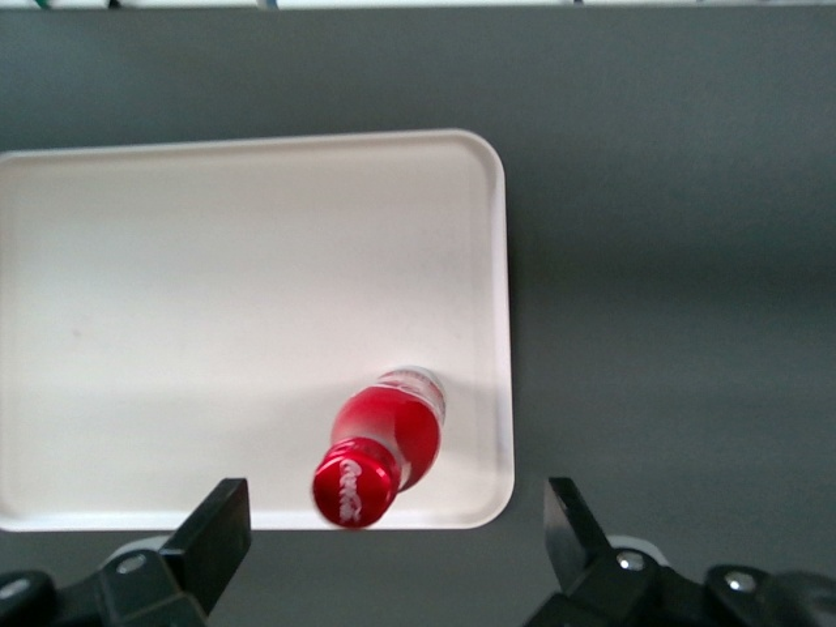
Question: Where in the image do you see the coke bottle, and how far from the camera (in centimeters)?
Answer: (383, 447), 19.8 cm

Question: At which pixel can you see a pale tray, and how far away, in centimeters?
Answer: (196, 286), 35.8 cm

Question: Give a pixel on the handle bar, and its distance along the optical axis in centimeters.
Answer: This photo doesn't show any handle bar.

